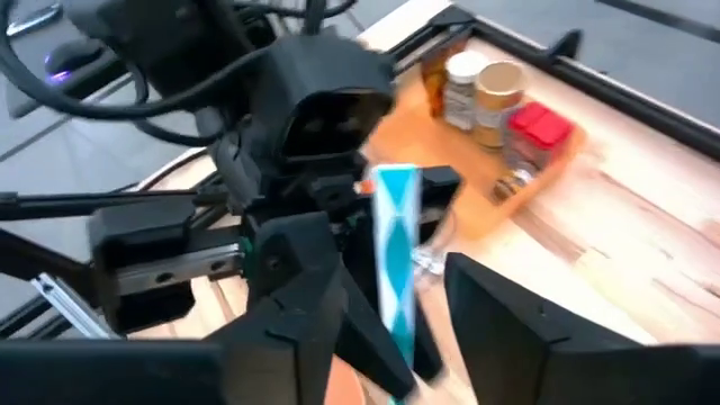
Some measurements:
Of the pair point <583, 209> and point <343, 96>, the one farther out is point <583, 209>.
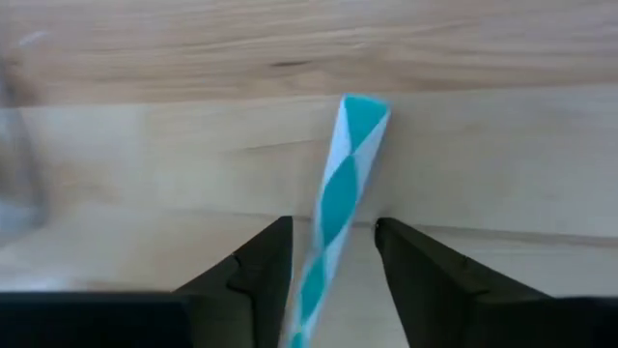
Of the pair point <59, 77> and point <486, 34>, the one farther out is point <59, 77>.
